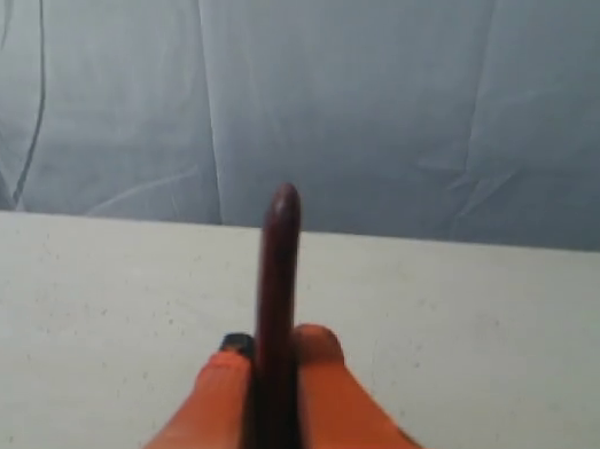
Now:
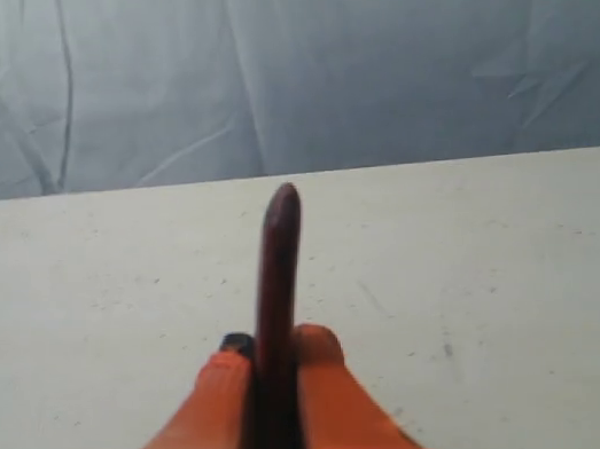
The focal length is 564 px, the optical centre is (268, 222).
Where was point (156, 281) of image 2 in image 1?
[105, 312]
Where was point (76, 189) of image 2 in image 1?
[28, 207]
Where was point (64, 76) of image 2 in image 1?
[39, 98]
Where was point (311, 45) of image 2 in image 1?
[280, 112]
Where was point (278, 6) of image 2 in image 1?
[255, 73]
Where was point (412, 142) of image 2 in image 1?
[358, 213]
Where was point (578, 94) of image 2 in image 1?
[506, 194]
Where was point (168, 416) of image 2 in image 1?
[102, 445]
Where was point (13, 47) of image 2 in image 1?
out of view
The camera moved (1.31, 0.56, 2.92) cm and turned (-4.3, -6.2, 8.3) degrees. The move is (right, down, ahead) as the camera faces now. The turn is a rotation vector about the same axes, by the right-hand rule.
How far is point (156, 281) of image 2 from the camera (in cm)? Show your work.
Same point in image 1: (105, 312)
Lens distortion: small
Without the rotation = (105, 312) rotated by (4.3, 6.2, -8.3) degrees = (182, 285)
Parallax in x = 182 - 156 = 26 px
Pixels from centre = 182 - 268 = -86 px
Depth = (focal length * move right - pixels from centre * move ahead) / parallax = (564 * 1.31 - (-86) * 2.92) / 26 = (738.84 - (-251.12)) / 26 = 989.96 / 26 = 38.1 cm
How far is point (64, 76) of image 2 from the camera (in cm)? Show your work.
Same point in image 1: (39, 98)
Lens distortion: small
Without the rotation = (39, 98) rotated by (4.3, 6.2, -8.3) degrees = (86, 88)
Parallax in x = 86 - 64 = 22 px
Pixels from centre = 86 - 268 = -182 px
Depth = (focal length * move right - pixels from centre * move ahead) / parallax = (564 * 1.31 - (-182) * 2.92) / 22 = (738.84 - (-531.44)) / 22 = 1270.28 / 22 = 57.7 cm
